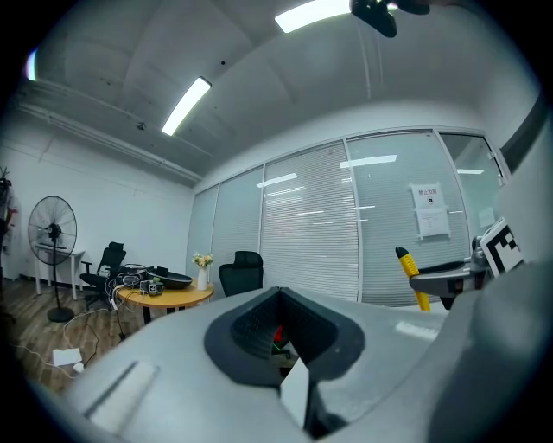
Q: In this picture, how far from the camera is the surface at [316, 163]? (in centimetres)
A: 133
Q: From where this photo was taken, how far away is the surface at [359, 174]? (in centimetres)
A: 108
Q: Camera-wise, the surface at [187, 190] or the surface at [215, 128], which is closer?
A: surface at [215, 128]
